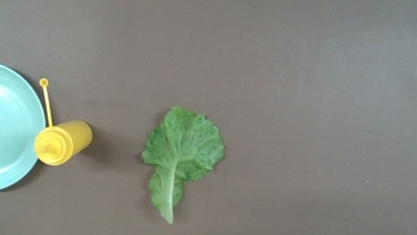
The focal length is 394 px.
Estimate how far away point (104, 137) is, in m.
0.61
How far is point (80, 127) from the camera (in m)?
0.56
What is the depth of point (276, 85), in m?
0.61
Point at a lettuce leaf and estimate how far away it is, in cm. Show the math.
Location: (182, 152)
Edges: (150, 191), (206, 118)
Size in the image = sqrt((206 - 150)^2 + (191 - 118)^2) = 92 px
Actual size ≈ 14.1 cm
Depth = focal length * actual size / size in the image = 394 * 14.1 / 92 = 60.4 cm
